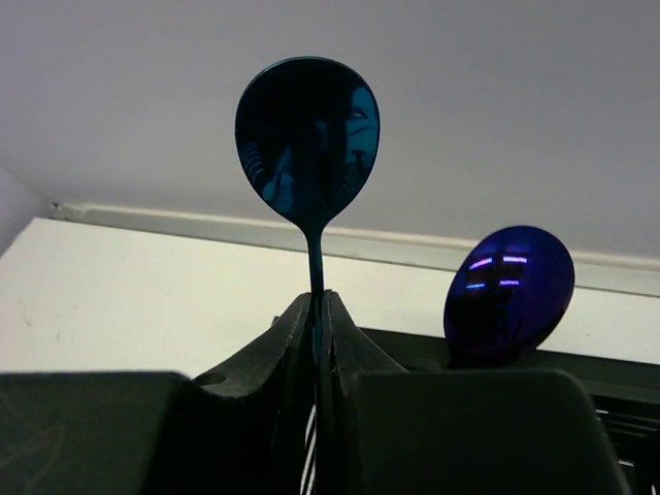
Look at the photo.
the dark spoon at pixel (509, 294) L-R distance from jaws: 65 mm to the right
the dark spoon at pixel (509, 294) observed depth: 137 mm
